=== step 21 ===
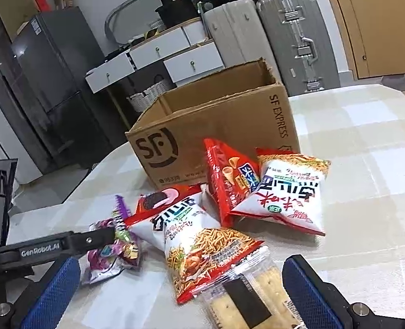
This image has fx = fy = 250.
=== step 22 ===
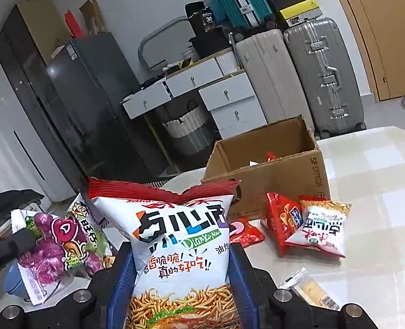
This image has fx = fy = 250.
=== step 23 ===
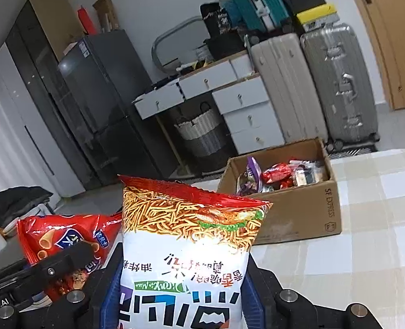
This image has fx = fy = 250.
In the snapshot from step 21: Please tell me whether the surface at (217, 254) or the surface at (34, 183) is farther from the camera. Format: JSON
{"estimate": "surface at (34, 183)"}
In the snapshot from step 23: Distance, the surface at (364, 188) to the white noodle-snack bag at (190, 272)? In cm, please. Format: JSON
{"estimate_cm": 47}
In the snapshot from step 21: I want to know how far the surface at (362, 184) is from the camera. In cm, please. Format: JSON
{"estimate_cm": 23}
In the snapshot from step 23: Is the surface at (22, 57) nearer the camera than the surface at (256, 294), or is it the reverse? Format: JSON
{"estimate": "surface at (256, 294)"}
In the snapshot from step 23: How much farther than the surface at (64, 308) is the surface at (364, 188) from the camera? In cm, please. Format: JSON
{"estimate_cm": 36}
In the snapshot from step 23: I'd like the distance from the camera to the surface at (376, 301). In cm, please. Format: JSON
{"estimate_cm": 23}
